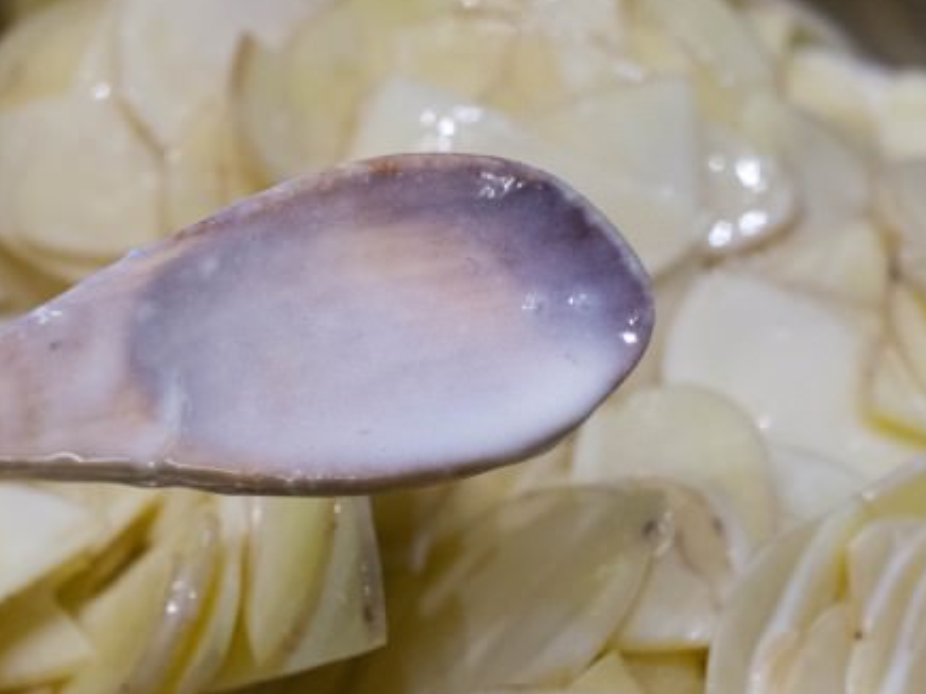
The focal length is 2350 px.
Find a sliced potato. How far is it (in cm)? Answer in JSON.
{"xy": [795, 369], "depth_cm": 39.6}
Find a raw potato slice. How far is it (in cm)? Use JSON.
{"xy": [501, 571], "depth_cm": 35.9}
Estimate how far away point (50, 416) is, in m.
0.298
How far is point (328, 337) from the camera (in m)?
0.303
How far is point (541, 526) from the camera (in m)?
0.364
